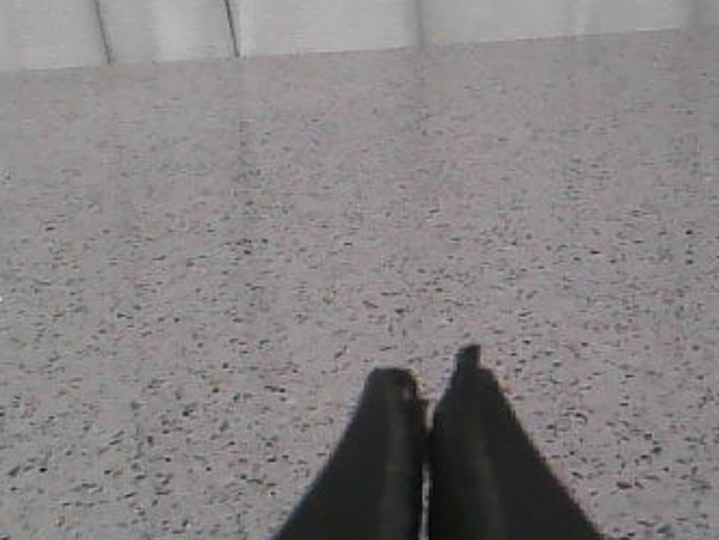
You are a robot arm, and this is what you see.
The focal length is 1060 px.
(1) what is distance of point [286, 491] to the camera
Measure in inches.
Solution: approximately 10.5 inches
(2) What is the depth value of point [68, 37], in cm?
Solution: approximately 60.3 centimeters
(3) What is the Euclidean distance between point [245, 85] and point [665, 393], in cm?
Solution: approximately 33.2 centimeters
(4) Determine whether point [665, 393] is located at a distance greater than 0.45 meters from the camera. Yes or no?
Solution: no
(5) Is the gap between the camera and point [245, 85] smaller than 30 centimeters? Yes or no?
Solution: no
